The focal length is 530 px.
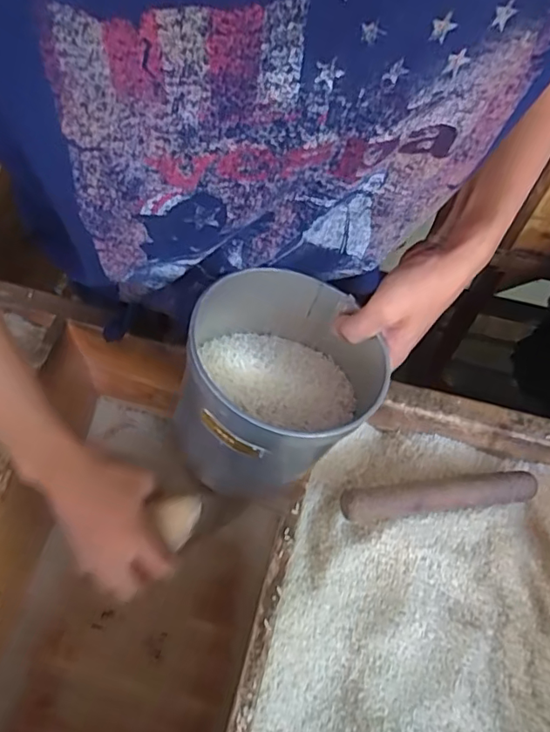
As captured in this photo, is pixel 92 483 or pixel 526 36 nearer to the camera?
pixel 526 36

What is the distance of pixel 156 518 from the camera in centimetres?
45.6

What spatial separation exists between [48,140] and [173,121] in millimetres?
57

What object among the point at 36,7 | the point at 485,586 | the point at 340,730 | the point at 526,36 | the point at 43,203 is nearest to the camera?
the point at 36,7

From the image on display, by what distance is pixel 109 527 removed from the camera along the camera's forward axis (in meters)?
0.440

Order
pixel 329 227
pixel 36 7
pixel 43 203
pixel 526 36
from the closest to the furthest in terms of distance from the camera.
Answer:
pixel 36 7 → pixel 526 36 → pixel 43 203 → pixel 329 227

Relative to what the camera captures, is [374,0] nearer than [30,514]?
Yes

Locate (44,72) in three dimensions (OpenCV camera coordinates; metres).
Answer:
(-0.091, -0.112, 0.224)

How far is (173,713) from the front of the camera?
0.547 metres

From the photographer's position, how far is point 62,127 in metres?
0.241

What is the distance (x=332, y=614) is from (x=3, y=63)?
0.452m

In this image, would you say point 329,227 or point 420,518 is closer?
point 329,227

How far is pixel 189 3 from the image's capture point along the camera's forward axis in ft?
0.668

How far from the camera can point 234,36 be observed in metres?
0.216

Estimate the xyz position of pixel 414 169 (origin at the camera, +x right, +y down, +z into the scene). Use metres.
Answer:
(0.075, -0.102, 0.307)

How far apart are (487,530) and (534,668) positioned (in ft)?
0.429

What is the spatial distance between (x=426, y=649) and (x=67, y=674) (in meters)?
0.417

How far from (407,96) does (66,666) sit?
0.653 metres

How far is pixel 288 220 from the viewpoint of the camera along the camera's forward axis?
13.30 inches

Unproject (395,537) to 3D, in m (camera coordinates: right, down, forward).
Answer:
(0.117, 0.172, 0.500)

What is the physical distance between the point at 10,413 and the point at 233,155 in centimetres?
26.2

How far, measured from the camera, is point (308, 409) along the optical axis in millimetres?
403

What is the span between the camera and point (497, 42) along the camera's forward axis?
24.6 cm
